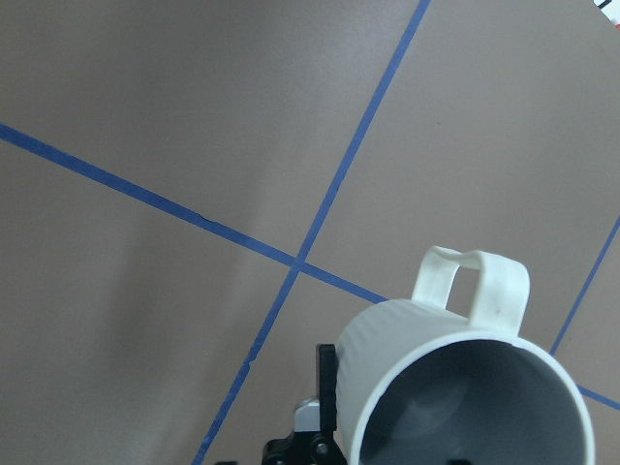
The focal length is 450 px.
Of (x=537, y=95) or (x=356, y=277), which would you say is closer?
(x=356, y=277)

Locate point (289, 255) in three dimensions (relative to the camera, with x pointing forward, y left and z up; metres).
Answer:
(0.416, 0.020, -0.019)

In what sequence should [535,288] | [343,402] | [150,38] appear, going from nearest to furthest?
[343,402] < [150,38] < [535,288]

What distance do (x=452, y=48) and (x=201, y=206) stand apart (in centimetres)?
28.5

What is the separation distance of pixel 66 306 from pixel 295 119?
240 millimetres

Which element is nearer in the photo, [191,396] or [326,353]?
[326,353]

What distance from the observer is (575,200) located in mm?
552

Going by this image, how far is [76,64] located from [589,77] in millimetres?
531

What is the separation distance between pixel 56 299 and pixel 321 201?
0.232 metres

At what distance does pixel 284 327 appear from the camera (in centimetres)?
43.0

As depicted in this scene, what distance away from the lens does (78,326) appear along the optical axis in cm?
35.7

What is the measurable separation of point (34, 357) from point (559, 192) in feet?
1.855

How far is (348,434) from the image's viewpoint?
0.550ft

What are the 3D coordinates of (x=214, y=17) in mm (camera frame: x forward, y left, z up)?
(349, 74, 168)

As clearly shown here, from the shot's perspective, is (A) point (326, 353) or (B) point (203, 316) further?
(B) point (203, 316)

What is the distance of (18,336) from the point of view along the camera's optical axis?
0.341 metres

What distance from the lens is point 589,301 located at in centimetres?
60.5

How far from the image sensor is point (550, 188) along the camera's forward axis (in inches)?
20.90

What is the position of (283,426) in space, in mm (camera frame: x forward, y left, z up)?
(453, 27, -193)

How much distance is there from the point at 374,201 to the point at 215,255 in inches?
6.35

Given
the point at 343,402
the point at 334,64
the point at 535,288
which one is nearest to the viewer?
the point at 343,402

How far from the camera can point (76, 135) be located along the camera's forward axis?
0.329 meters

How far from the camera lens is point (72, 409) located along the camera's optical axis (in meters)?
0.368
